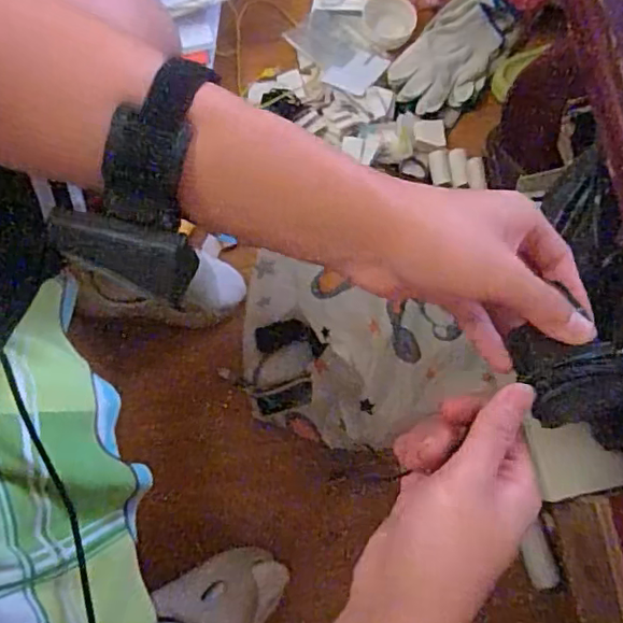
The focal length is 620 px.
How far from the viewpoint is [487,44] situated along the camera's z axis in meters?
0.980

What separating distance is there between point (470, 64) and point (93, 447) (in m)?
0.804

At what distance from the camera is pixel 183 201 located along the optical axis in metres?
0.311

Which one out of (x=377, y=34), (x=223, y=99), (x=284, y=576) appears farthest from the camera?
(x=377, y=34)

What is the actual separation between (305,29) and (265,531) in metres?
0.806

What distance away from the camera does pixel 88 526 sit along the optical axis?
55.4 centimetres

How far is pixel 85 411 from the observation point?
1.837 feet

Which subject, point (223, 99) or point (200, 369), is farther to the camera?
point (200, 369)

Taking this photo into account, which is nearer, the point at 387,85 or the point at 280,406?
the point at 280,406

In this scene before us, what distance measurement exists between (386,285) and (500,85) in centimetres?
78.4

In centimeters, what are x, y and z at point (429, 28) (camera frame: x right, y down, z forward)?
(19.0, -45.5, 98.6)

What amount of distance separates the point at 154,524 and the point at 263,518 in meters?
0.145

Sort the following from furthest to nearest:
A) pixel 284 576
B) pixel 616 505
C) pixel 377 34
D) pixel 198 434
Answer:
pixel 377 34 > pixel 198 434 > pixel 284 576 > pixel 616 505

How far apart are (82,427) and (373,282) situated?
346mm

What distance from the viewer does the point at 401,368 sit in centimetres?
75.1

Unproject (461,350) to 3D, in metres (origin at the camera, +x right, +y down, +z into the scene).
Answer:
(0.185, 0.048, 0.769)

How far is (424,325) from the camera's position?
743mm

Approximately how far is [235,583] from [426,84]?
30.27 inches

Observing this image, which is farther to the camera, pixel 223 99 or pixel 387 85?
pixel 387 85

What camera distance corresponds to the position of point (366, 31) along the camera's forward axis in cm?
102.7

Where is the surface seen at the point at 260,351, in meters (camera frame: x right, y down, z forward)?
(-0.072, 0.057, 0.901)

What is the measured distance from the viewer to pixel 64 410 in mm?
538

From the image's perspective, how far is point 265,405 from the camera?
85.2cm
